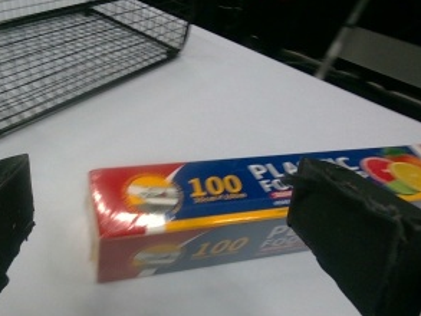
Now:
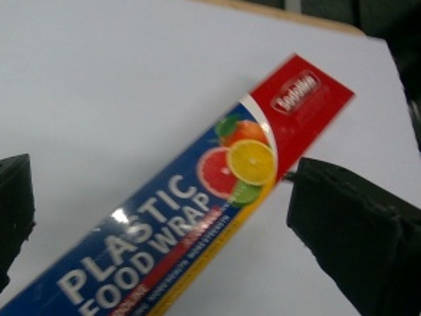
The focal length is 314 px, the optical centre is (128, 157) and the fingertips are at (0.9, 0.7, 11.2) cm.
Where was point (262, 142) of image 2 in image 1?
out of view
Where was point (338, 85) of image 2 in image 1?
out of view
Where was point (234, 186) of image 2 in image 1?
[393, 180]
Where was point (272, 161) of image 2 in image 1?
out of view
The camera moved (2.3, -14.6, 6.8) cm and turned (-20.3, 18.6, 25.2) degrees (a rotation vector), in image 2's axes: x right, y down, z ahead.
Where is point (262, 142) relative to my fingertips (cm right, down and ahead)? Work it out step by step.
Match in image 1: out of view, so can't triangulate
Depth by eye ≈ 19.2 cm
Right of the camera = (x − centre x) × depth / focal length = (262 − 128) × 19.2 / 314 = 8.2 cm
Down from the camera = (y − centre y) × depth / focal length = (142 − 157) × 19.2 / 314 = -0.9 cm
From the fingertips = (right, down, depth) − fingertips = (8.2, -0.9, 19.2) − (0.9, 0.7, 11.2) = (7.3, -1.6, 8.0) cm
Between the fingers? no
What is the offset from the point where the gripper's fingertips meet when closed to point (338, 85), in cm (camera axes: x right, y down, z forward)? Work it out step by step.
Match in image 1: out of view, so can't triangulate
Depth by eye ≈ 22.5 cm
Right of the camera ≈ 15.2 cm
Down from the camera ≈ -5.2 cm
From the fingertips = (right, down, depth) − fingertips = (15.2, -5.2, 22.5) − (0.9, 0.7, 11.2) = (14.3, -5.9, 11.3) cm
Between the fingers? no
